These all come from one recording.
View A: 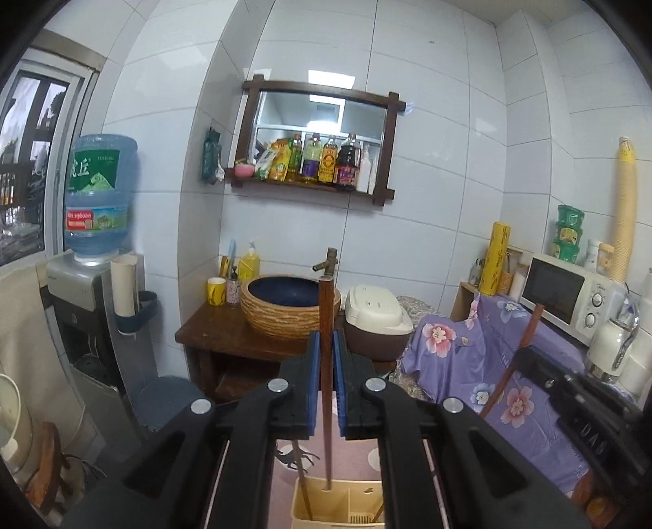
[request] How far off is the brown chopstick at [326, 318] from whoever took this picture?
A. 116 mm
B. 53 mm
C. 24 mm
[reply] A. 116 mm
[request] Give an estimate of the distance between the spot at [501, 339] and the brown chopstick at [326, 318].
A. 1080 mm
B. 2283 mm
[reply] A. 1080 mm
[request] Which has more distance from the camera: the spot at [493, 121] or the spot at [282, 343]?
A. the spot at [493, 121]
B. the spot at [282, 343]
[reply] A. the spot at [493, 121]
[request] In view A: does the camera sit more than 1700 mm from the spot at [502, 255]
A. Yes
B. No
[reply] B. No
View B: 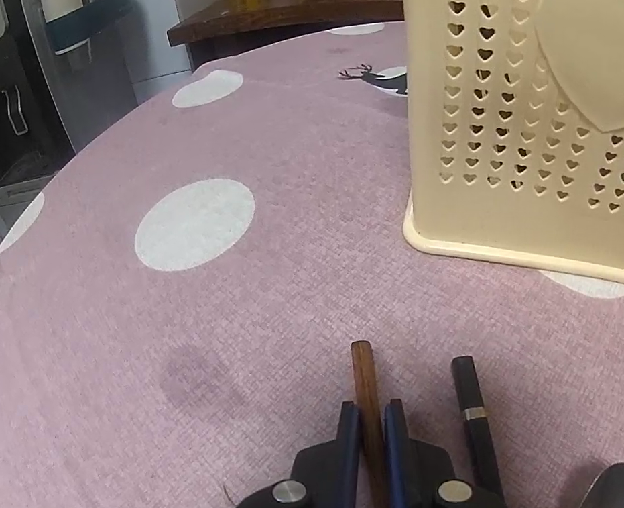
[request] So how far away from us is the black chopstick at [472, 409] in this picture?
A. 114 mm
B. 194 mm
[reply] A. 114 mm
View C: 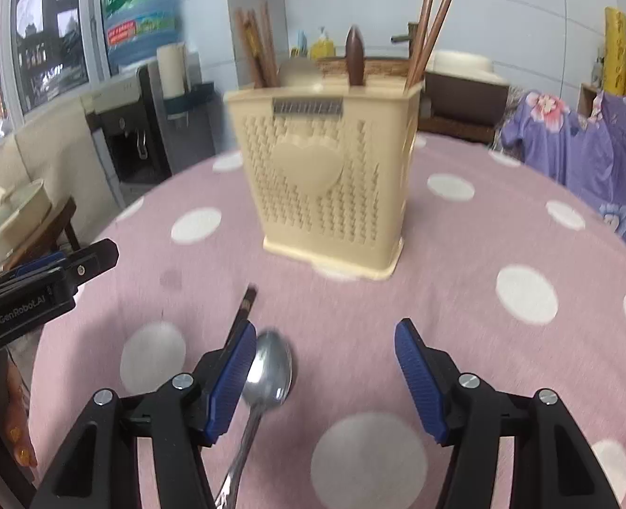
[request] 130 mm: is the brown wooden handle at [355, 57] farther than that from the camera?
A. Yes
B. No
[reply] A. Yes
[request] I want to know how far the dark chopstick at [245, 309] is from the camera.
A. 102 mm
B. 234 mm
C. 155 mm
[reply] B. 234 mm
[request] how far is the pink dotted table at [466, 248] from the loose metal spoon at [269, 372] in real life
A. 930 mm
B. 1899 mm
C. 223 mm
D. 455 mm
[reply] C. 223 mm
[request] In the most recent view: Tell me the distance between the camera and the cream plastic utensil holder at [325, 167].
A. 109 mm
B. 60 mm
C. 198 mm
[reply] C. 198 mm
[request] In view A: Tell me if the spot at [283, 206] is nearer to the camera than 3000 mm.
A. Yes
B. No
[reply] A. Yes
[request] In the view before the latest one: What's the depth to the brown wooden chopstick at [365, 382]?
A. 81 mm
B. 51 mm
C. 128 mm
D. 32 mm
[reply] C. 128 mm
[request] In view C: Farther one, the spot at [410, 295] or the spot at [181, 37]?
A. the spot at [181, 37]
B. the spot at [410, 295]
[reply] A. the spot at [181, 37]
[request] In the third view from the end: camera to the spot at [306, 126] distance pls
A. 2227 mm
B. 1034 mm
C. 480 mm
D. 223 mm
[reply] B. 1034 mm
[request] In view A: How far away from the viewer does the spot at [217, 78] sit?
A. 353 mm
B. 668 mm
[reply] B. 668 mm
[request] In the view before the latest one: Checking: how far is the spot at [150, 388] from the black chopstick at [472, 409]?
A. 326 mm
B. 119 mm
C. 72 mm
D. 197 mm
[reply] B. 119 mm
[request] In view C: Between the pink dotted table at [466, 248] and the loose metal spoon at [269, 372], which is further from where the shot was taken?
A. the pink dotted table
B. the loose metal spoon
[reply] A. the pink dotted table
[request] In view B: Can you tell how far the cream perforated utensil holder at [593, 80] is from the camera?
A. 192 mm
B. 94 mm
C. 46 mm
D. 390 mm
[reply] B. 94 mm
